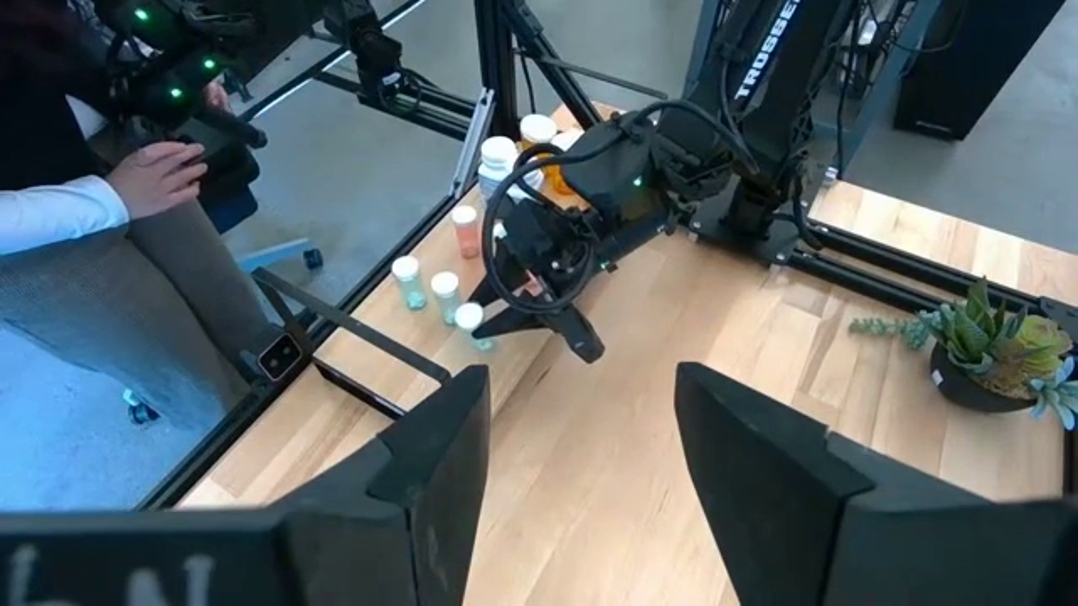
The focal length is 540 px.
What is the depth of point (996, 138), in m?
2.135
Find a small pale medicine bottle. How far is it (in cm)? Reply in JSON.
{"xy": [469, 312], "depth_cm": 50.6}
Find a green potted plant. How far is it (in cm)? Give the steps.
Location: (1001, 364)
Edges: (948, 397), (1003, 308)
Span in pixels = √((1003 − 948)² + (397 − 308)²) = 105 px
Physical span ≈ 10.0 cm
Distance from the camera = focal length × physical span / span in pixels = 540 × 10.0 / 105 = 51.4 cm
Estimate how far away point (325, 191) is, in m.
2.036
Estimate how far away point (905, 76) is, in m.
2.083
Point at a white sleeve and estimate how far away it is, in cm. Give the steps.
Location: (51, 212)
Edges: (56, 186), (65, 239)
Span in pixels = √((65 − 56)² + (239 − 186)²) = 54 px
Physical span ≈ 5.9 cm
Distance from the camera = focal length × physical span / span in pixels = 540 × 5.9 / 54 = 59.0 cm
